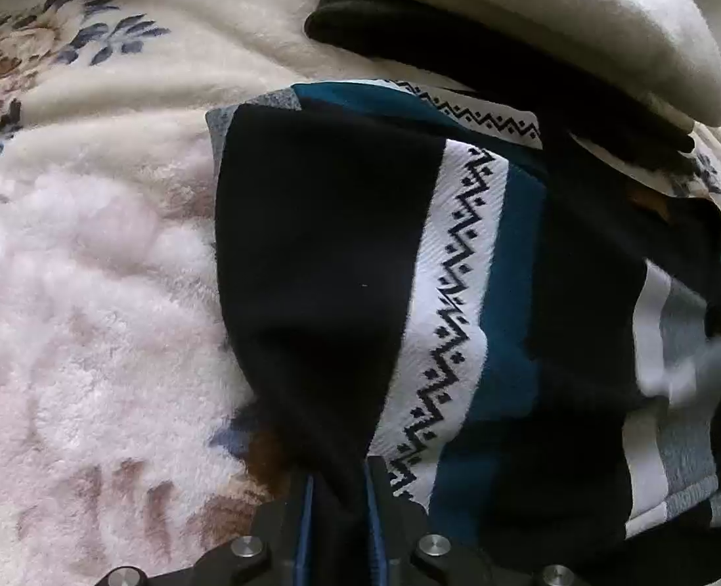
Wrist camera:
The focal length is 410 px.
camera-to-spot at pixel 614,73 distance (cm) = 20.3
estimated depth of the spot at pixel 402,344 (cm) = 12.9
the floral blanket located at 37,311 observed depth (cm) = 12.4
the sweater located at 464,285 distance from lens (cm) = 14.5
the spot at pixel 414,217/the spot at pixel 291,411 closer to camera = spot at pixel 291,411
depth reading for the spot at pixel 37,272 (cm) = 12.9
